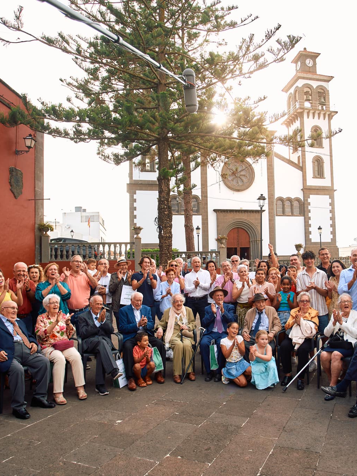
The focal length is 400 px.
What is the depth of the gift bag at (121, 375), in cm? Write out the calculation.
Edges: (120, 358), (120, 388)
True size: about 39.7 cm
Apparent size = 388 - 358 = 30 px
Depth = focal length * true size / apparent size = 400 * 39.7 / 30 = 529.3 cm
